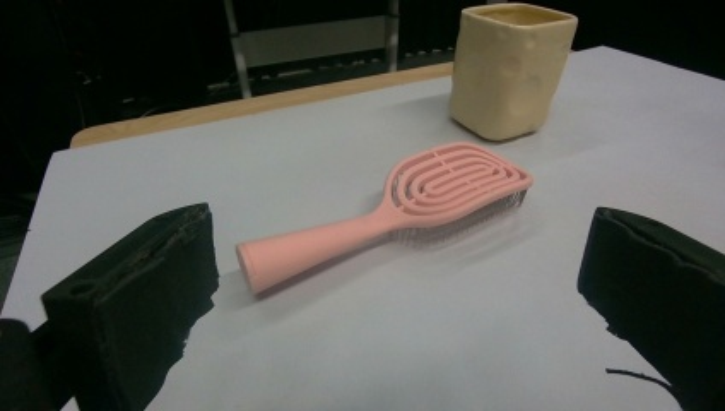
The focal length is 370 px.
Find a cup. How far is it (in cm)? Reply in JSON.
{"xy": [515, 40], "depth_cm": 30.8}
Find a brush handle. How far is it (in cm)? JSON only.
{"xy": [276, 257], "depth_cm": 21.1}
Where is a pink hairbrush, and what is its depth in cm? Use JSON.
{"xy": [452, 184], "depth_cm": 26.5}
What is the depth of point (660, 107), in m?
0.44
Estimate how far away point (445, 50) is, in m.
2.40
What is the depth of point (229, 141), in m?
0.38
